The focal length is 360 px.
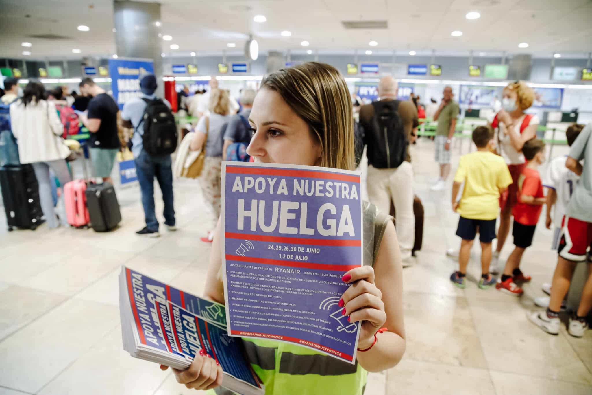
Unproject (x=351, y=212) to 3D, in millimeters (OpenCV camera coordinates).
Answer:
(96, 26, 629)

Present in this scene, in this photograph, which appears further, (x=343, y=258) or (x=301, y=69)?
(x=301, y=69)

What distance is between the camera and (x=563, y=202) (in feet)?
9.30

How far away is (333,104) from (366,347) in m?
0.55

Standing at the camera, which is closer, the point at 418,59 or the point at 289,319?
the point at 289,319

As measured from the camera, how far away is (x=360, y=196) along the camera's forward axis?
0.64 meters

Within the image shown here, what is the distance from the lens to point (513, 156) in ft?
11.1

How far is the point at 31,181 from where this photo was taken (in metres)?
4.52

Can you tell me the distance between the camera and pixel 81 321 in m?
2.74

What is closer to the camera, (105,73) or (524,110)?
(524,110)

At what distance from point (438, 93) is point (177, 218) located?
670 inches

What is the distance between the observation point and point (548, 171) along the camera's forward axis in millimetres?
2957

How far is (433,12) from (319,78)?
8.25 meters

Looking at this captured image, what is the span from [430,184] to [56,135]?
6.29 metres

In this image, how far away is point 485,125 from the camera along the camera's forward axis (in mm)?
3174

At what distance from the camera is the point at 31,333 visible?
103 inches

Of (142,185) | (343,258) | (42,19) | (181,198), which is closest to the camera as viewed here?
(343,258)

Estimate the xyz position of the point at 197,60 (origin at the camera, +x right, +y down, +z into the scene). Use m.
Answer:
(-5.55, -7.74, 20.52)

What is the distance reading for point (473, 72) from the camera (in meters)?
16.2

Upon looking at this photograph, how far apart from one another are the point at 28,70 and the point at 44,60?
1273mm

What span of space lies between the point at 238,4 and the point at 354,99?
9148 millimetres

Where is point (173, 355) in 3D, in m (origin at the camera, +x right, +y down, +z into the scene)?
(-0.24, 0.31, 0.71)

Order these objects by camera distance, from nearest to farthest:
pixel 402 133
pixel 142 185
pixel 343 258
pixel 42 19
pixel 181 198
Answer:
1. pixel 343 258
2. pixel 402 133
3. pixel 142 185
4. pixel 181 198
5. pixel 42 19
